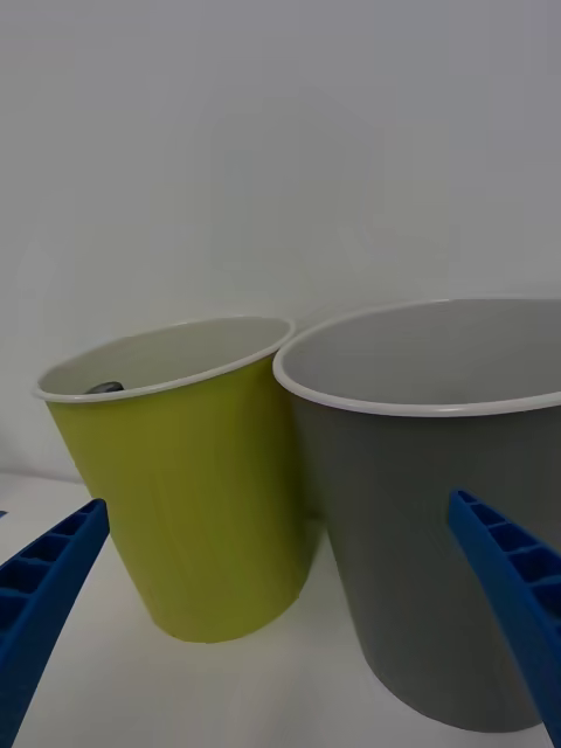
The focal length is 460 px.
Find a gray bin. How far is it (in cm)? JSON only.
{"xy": [385, 424], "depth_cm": 19.9}
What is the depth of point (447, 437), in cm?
19.1
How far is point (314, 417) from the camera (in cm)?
23.3
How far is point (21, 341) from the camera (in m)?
0.59
